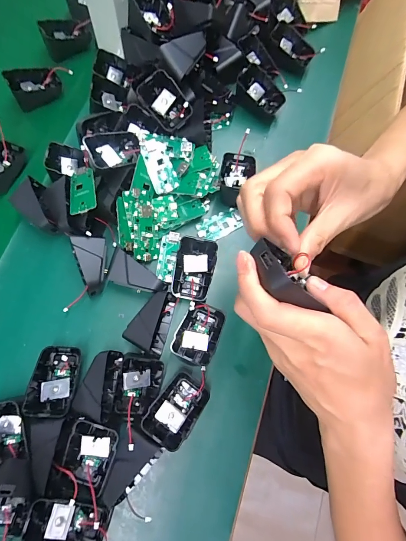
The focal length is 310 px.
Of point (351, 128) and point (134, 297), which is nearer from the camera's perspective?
point (134, 297)

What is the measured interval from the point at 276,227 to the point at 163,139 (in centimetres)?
26.1

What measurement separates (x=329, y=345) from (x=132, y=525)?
0.909 ft

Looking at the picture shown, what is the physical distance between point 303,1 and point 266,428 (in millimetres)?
674

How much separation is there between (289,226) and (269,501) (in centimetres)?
111.3

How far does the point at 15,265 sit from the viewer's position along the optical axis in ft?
1.216

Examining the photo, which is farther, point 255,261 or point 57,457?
point 57,457

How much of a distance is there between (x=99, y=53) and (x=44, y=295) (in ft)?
1.114

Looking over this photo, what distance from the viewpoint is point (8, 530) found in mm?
281

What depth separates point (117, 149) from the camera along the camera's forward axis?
396mm

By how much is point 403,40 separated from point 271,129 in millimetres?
185

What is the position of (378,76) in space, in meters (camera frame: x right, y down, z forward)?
(0.235, -0.260, 0.433)

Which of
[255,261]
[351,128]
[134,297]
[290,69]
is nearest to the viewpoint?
[255,261]

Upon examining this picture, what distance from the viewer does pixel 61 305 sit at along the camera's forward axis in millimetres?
365

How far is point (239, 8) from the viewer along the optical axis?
0.440m

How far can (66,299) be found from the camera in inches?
14.50

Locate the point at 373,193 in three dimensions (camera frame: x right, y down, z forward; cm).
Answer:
(11.9, -5.4, 22.2)

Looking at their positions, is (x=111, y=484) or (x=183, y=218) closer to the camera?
(x=111, y=484)

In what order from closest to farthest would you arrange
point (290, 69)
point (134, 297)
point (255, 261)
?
point (255, 261)
point (134, 297)
point (290, 69)

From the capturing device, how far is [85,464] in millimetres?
297

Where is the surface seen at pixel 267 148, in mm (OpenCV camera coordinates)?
(93, -177, 456)

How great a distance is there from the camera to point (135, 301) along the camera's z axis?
362 millimetres

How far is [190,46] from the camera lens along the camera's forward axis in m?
0.384
